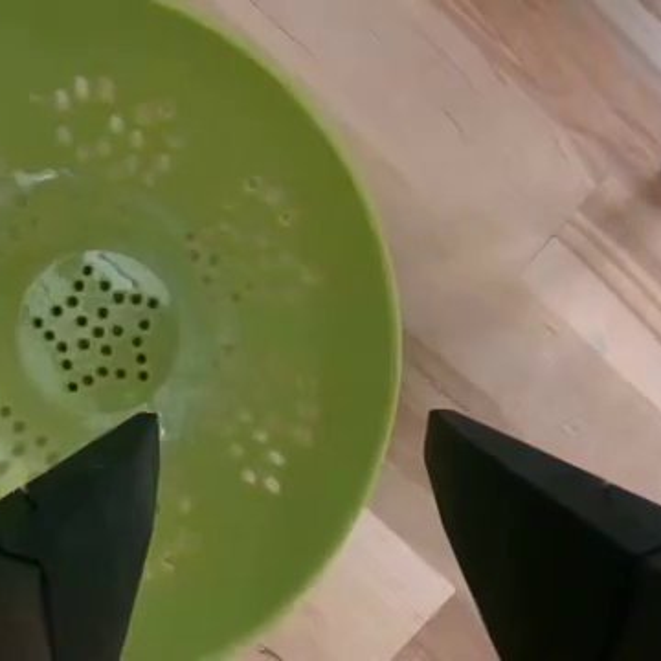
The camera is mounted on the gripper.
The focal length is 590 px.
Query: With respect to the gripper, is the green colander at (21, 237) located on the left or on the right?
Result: Left, that's it.
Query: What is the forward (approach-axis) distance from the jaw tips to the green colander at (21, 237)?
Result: About 0.076 m along the axis.
